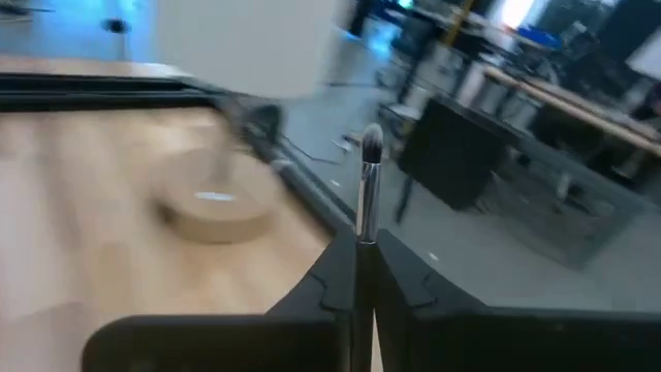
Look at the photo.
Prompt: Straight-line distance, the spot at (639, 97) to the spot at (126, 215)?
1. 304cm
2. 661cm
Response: 1. 304cm

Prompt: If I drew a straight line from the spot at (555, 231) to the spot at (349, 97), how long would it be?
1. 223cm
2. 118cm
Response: 1. 223cm

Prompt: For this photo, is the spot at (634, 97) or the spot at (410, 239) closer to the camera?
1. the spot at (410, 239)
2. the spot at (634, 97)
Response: 1. the spot at (410, 239)

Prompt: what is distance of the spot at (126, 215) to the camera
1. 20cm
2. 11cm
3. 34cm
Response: 3. 34cm

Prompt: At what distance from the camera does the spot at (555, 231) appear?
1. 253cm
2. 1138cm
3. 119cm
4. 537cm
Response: 1. 253cm

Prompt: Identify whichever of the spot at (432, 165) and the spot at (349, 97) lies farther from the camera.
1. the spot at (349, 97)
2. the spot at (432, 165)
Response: 1. the spot at (349, 97)

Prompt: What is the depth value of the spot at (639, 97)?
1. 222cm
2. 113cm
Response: 1. 222cm

